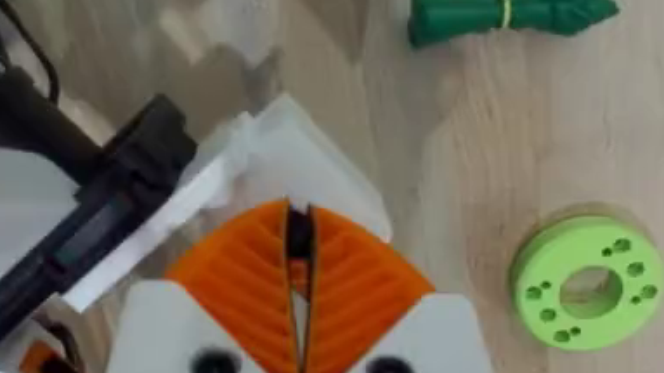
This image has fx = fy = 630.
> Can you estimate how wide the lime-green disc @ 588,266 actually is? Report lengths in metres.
0.086 metres.
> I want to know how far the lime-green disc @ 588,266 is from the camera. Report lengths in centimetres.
37.7 centimetres.
